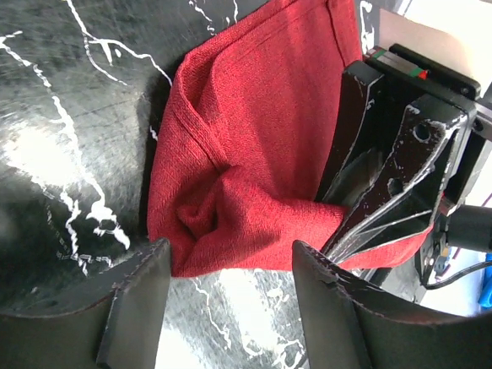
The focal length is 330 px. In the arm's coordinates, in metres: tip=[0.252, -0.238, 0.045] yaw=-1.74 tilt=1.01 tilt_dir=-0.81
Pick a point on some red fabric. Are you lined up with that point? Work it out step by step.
Red fabric: pixel (246, 137)
Where the gripper would land if lowered vertically: (234, 248)
Gap right in the image ≈ 0.039 m
Gap up in the image ≈ 0.053 m
Image right, in the arm's axes = (cos(yaw), sin(yaw)) = (cos(-1.74), sin(-1.74)) = (-0.168, -0.986)
Image up, in the arm's axes = (-sin(yaw), cos(yaw)) = (0.986, -0.168)
Move = gap right · image right + gap up · image up = 0.039 · (-0.168, -0.986) + 0.053 · (0.986, -0.168) = (0.046, -0.047) m
Goal = tip + move = (0.252, -0.238) + (0.046, -0.047) = (0.298, -0.285) m
Distance to move = √(0.046² + (-0.047)²) = 0.066 m
Lined up (within 0.02 m)? 0.066 ≥ 0.02, so no
